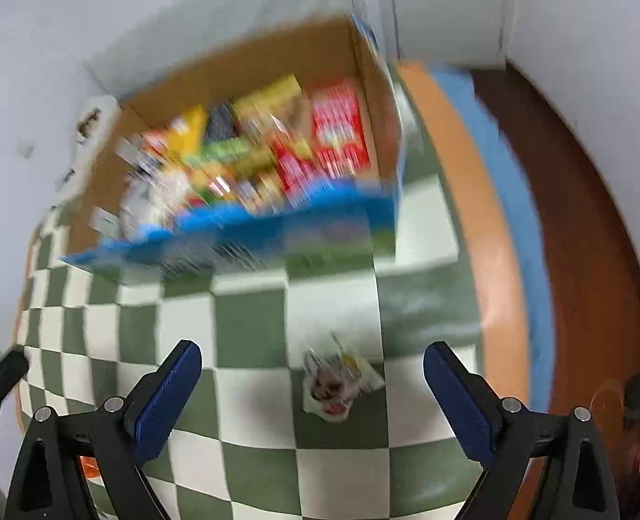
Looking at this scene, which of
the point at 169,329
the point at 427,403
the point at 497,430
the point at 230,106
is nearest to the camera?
the point at 497,430

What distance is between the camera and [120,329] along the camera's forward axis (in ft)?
0.968

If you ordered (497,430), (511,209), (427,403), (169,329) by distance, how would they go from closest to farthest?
(497,430) < (427,403) < (511,209) < (169,329)

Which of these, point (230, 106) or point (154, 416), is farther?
point (230, 106)

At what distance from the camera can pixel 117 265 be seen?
232 mm

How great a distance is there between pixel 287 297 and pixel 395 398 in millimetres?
131

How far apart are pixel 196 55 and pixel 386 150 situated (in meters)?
1.563

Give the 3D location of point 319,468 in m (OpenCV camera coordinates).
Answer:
(0.001, 0.183, 0.206)

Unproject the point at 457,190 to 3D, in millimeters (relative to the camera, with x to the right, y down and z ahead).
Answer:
(129, -65, 244)

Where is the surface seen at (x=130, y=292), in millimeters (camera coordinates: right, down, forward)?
(-238, 40, 306)

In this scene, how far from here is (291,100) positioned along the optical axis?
0.311 metres

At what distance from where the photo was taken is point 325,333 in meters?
0.241

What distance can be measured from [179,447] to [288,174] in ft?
1.026

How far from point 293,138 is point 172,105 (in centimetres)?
20.6

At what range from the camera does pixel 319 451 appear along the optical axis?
211mm

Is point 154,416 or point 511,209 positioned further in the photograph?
point 511,209

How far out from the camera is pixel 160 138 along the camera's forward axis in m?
0.335

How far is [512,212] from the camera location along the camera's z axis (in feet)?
0.775

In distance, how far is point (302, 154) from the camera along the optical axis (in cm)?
26.2

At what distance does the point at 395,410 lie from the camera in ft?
0.685

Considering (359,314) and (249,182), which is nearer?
(359,314)

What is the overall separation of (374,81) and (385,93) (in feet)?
0.143

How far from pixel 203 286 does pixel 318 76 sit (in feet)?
0.926
